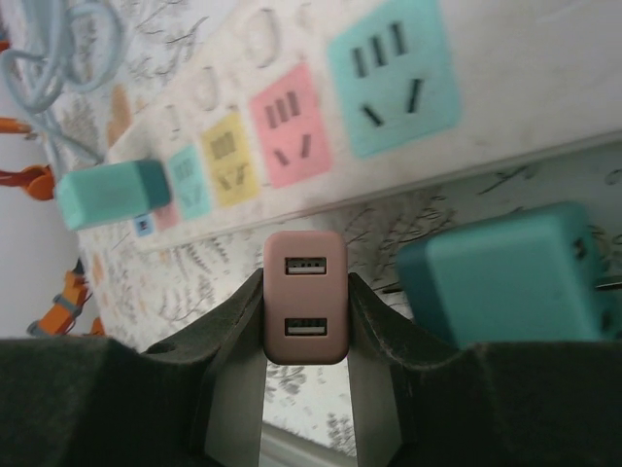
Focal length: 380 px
the USB charger seen at x=305, y=262 how wide
Tell me briefly.
25 mm wide.

How much distance separates the camera from the teal plug seen at x=100, y=195? Answer in a sentence.
I'd estimate 183 mm.

What's the actual width across the teal plug seen at x=100, y=195? Answer in a sentence.
My estimate is 28 mm.

